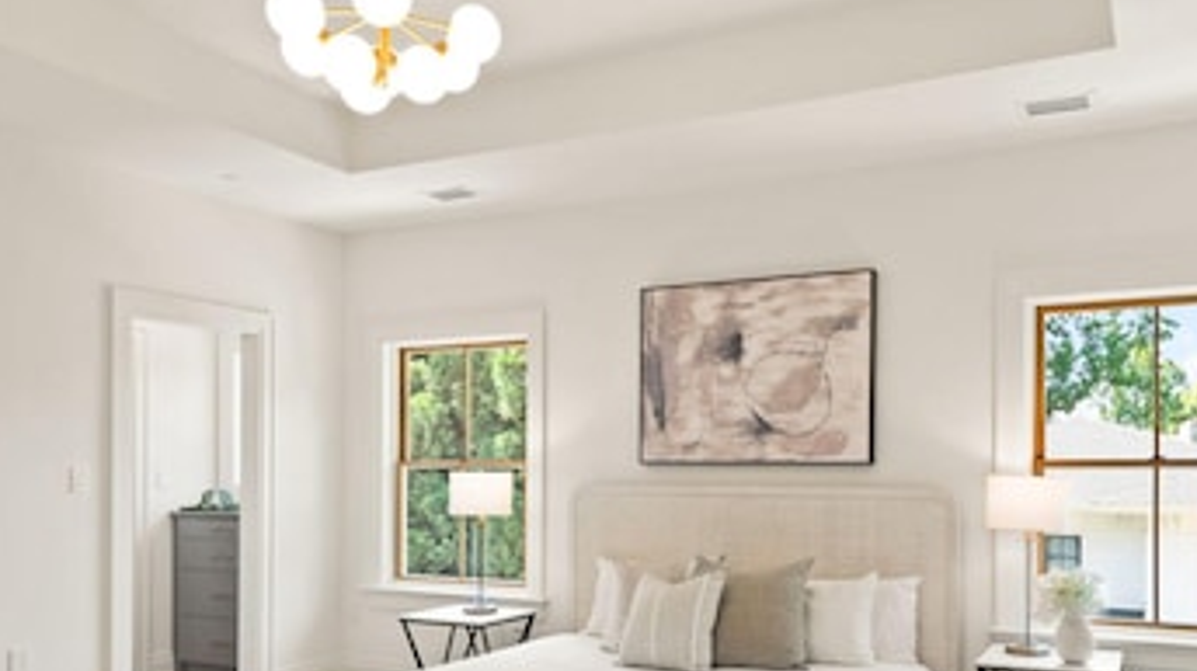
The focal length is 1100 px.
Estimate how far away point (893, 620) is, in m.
4.645
